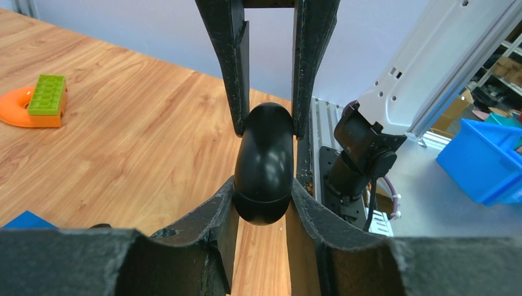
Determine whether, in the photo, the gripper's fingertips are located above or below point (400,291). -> Above
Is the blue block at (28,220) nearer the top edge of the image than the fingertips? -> No
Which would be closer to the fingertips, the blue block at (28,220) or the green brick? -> The blue block
